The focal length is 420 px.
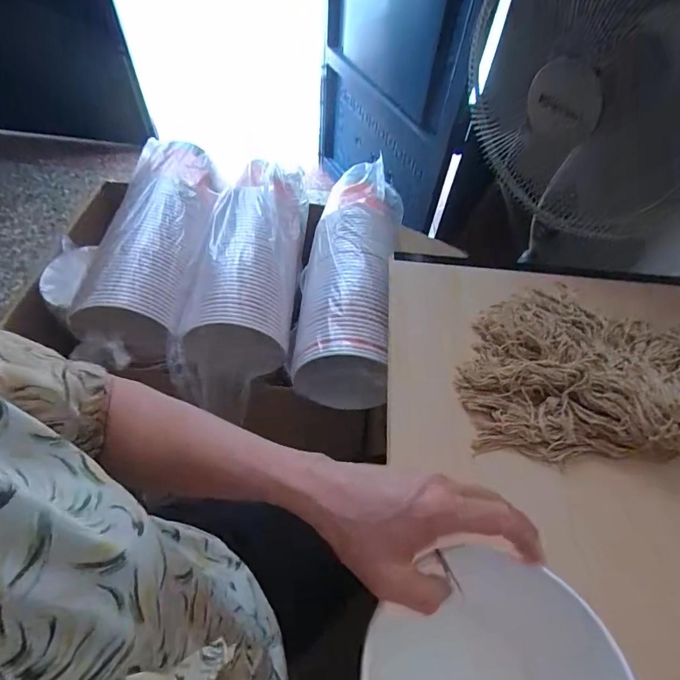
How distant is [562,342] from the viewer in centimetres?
54.9

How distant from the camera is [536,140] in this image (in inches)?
47.47

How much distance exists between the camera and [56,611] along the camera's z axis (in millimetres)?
182

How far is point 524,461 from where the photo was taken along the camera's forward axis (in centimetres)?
48.2

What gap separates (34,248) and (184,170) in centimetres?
117.0

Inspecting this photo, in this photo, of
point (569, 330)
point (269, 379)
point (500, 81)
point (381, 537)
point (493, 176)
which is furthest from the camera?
point (493, 176)

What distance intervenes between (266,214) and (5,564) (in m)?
0.666

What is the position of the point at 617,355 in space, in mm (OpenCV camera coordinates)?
(357, 20, 541)

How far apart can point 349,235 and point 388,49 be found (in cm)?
157.8

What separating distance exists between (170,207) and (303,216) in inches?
10.34

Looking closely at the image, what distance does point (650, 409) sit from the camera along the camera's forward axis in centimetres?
47.7

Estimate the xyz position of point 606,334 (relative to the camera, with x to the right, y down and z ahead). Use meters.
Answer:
(0.359, -0.007, 0.567)

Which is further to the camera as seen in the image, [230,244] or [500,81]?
[500,81]

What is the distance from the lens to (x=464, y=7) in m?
0.974

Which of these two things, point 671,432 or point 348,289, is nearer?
point 671,432

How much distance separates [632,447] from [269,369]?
1.739ft

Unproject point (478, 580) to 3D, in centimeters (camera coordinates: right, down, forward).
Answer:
(10.6, 18.3, 32.0)

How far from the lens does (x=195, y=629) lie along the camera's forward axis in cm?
29.3

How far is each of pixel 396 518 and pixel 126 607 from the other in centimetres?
15.4

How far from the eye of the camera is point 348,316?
0.641m

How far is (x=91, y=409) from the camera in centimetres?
30.9

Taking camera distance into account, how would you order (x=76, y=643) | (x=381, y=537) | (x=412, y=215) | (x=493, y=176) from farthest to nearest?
1. (x=412, y=215)
2. (x=493, y=176)
3. (x=381, y=537)
4. (x=76, y=643)

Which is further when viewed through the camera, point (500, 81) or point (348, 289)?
point (500, 81)
